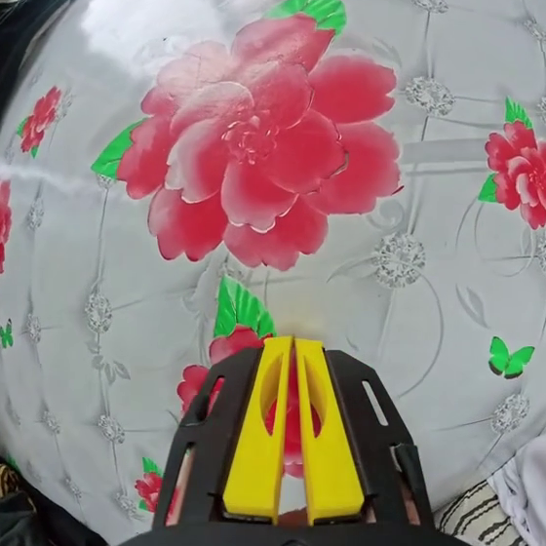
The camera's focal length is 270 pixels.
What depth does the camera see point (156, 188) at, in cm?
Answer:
19.8cm.
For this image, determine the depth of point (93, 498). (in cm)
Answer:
24.7cm.
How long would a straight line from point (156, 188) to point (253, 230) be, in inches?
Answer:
3.3in.
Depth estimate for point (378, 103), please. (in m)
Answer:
0.163m.
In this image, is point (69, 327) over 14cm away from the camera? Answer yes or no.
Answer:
Yes.
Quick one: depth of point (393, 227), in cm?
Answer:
16.2cm.
